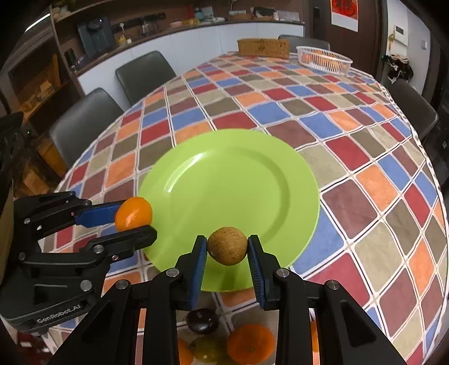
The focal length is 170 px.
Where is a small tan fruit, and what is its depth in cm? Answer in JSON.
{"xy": [226, 245], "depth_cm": 11.0}
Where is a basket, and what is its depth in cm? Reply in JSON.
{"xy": [323, 60], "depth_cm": 47.3}
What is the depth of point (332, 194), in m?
0.193
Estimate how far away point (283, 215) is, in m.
0.178
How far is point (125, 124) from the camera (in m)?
0.388
